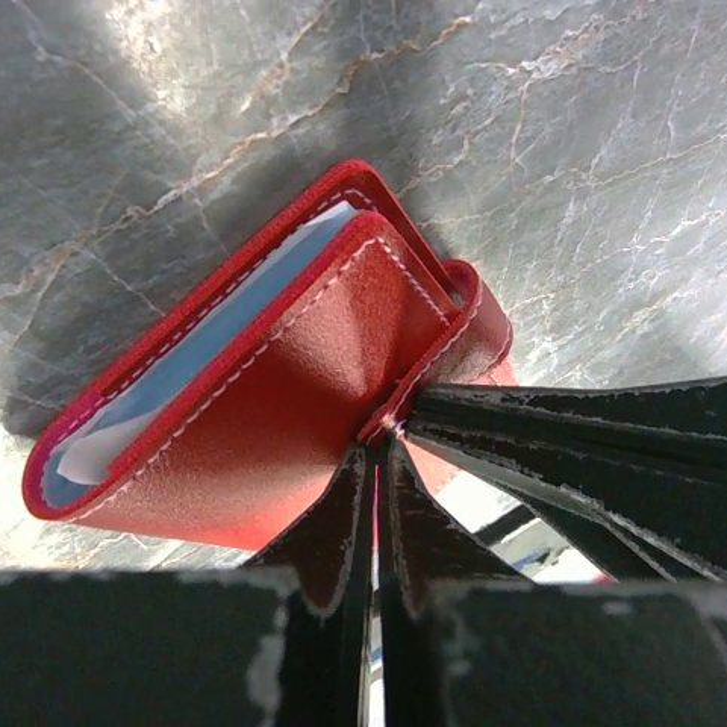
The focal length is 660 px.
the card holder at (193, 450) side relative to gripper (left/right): left
